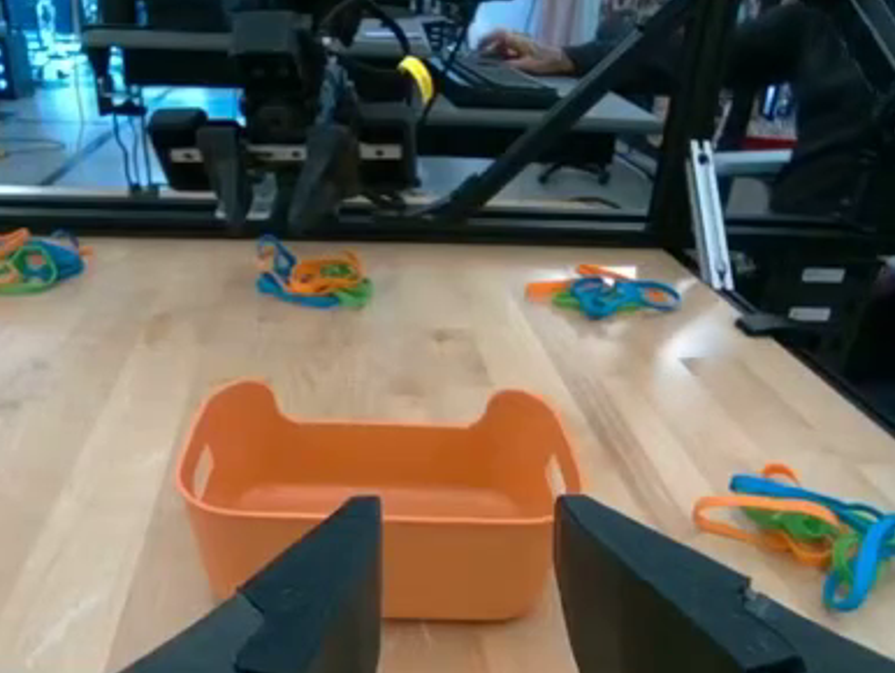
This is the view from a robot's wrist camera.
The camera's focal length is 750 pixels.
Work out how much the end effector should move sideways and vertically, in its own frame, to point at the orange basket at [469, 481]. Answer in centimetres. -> To center the orange basket at [469, 481] on the tool axis, the gripper moves 2.3 centimeters to the right and 10.2 centimeters down.
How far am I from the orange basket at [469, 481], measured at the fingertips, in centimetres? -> Measured at the fingertips, my distance to the orange basket is 25.8 centimeters.
